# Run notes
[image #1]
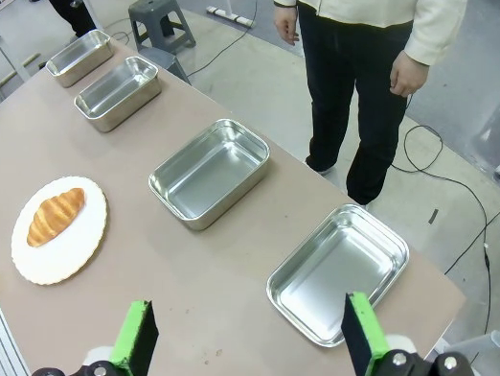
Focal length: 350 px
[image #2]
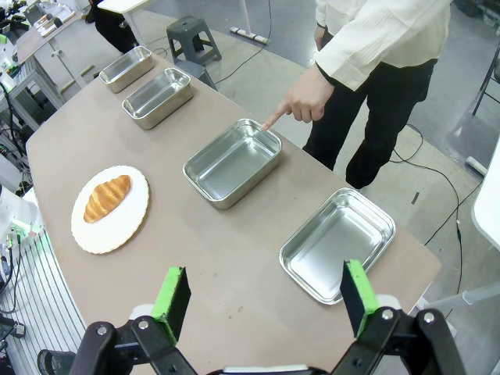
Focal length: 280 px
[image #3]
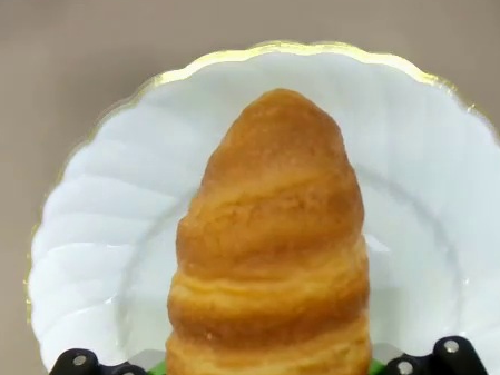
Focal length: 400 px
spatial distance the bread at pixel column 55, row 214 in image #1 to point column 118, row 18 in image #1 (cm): 299.9
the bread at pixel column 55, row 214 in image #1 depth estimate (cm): 56.2
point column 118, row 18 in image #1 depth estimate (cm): 287.3
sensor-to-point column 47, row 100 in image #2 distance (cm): 213.6
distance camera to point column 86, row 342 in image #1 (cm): 46.4
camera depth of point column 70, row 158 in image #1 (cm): 67.6
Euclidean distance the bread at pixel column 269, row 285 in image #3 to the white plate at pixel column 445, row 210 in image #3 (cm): 8.0
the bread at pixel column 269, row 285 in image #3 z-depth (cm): 9.4
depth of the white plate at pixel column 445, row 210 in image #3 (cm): 13.4
